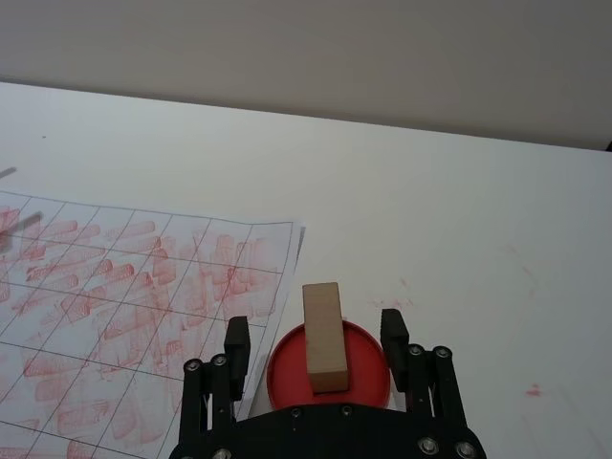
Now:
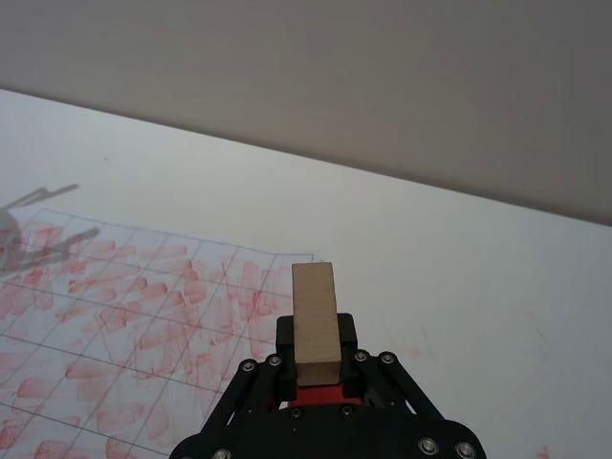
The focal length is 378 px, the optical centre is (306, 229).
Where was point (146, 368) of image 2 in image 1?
[112, 360]
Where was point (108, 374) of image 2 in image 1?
[70, 369]
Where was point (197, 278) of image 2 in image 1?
[166, 257]
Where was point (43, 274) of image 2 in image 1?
[0, 263]
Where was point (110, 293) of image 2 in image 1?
[72, 279]
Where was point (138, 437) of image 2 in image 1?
[102, 438]
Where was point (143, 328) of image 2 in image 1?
[108, 316]
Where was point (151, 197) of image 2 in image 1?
[115, 170]
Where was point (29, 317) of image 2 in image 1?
out of view
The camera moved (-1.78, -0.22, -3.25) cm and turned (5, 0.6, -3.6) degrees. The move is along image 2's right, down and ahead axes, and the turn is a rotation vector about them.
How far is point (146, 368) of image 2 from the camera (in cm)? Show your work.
Match in image 1: (112, 360)
Lens distortion: small
Without the rotation = (112, 360) rotated by (-5, -0.6, 3.6) degrees = (91, 386)
Shift in x = 91 - 146 = -55 px
Pixels from centre = 91 - 306 = -215 px
Depth = (focal length × move right - pixels from centre × move ahead) / shift = (378 × (-1.78) - (-215) × (-3.25)) / (-55) = (-672.84 - 698.75) / (-55) = -1371.59 / (-55) = 24.9 cm
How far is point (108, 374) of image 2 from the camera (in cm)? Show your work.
Match in image 1: (70, 369)
Lens distortion: small
Without the rotation = (70, 369) rotated by (-5, -0.6, 3.6) degrees = (46, 393)
Shift in x = 46 - 108 = -62 px
Pixels from centre = 46 - 306 = -260 px
Depth = (focal length × move right - pixels from centre × move ahead) / shift = (378 × (-1.78) - (-260) × (-3.25)) / (-62) = (-672.84 - 845) / (-62) = -1517.84 / (-62) = 24.5 cm
